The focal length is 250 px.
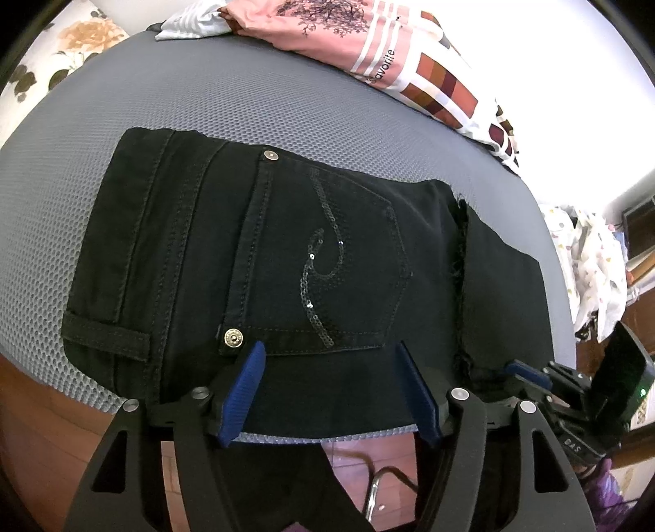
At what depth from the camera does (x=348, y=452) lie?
1.986 feet

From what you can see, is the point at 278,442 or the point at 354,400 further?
the point at 354,400

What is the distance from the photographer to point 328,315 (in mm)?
145

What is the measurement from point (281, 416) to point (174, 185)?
0.137m

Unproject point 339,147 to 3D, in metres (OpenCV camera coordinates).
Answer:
(0.012, -0.135, 0.239)

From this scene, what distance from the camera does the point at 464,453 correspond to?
45 mm

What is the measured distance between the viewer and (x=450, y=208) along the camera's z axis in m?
0.239

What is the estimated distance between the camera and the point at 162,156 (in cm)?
10.9

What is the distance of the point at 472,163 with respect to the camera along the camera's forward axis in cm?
39.7

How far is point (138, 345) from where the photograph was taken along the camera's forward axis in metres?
0.088

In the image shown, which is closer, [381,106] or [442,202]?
[442,202]

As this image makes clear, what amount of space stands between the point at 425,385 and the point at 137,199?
15.8cm

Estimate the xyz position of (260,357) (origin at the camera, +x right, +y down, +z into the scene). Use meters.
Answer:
(-0.030, 0.036, 0.106)

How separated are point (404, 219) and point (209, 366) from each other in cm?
17.0

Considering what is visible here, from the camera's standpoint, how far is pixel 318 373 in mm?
133

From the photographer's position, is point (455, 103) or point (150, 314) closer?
point (150, 314)

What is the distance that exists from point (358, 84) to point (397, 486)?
1066 mm

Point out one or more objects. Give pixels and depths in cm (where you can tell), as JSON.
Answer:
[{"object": "pink patterned cloth", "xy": [368, 41]}, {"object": "black jeans", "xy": [266, 254], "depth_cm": 13.2}, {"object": "sequinned back pocket", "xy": [339, 262], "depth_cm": 15.5}]
